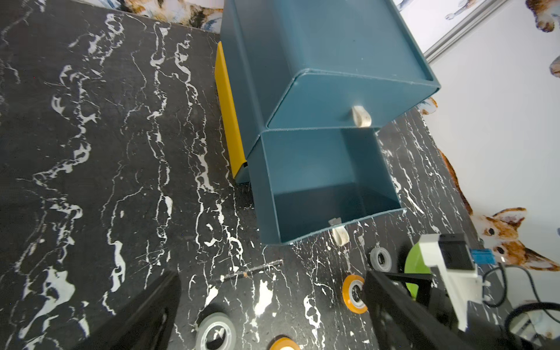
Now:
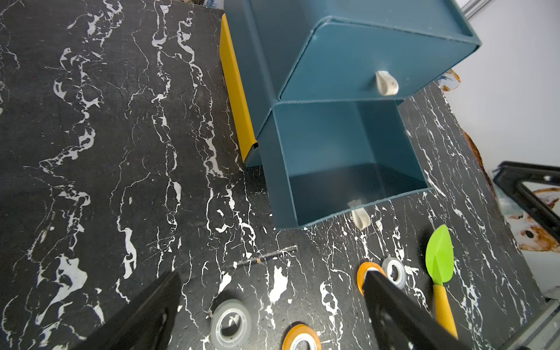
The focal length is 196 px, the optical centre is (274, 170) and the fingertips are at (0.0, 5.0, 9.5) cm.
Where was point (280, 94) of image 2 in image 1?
[268, 123]
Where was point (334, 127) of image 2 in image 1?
[319, 148]
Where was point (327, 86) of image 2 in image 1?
[309, 117]
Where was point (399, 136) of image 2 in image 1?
[376, 160]
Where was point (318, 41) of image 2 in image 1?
[299, 86]
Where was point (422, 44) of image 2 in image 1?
[388, 87]
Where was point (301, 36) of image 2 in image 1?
[285, 80]
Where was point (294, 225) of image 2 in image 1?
[277, 242]
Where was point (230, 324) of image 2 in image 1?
[215, 338]
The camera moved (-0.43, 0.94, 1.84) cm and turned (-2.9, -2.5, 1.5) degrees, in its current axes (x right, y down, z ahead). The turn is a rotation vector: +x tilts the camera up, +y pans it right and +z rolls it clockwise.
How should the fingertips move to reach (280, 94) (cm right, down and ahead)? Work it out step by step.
Same point in image 1: (268, 123)
Lens distortion: small
Corrected for the turn = (268, 123) rotated by (2.9, 2.5, -1.5) degrees = (275, 112)
Parallax in y = 112 - 94 = 18 px
Pixels from centre = 112 - 170 = -58 px
Depth = (focal length × move down - pixels from centre × move ahead) / parallax = (196 × 0.94 - (-58) × 1.84) / 18 = (184.24 - (-106.72)) / 18 = 290.96 / 18 = 16.2 cm
Right of the camera ≈ 0.6 cm
Down from the camera ≈ -5.9 cm
From the fingertips = (right, down, depth) - fingertips = (0.6, -5.9, 16.2) - (0.0, 5.0, 9.5) = (0.6, -10.9, 6.7) cm
Between the fingers? no
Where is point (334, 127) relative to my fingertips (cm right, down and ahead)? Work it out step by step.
Same point in image 1: (319, 148)
Lens distortion: small
Corrected for the turn = (319, 148) rotated by (2.9, 2.5, -1.5) degrees = (328, 136)
Parallax in y = 136 - 127 = 9 px, too small to triangulate
Depth ≈ 28.5 cm
Right of the camera ≈ 8.9 cm
Down from the camera ≈ -5.9 cm
From the fingertips = (right, down, depth) - fingertips = (8.9, -5.9, 28.5) - (0.0, 5.0, 9.5) = (8.9, -10.9, 19.0) cm
Between the fingers? no
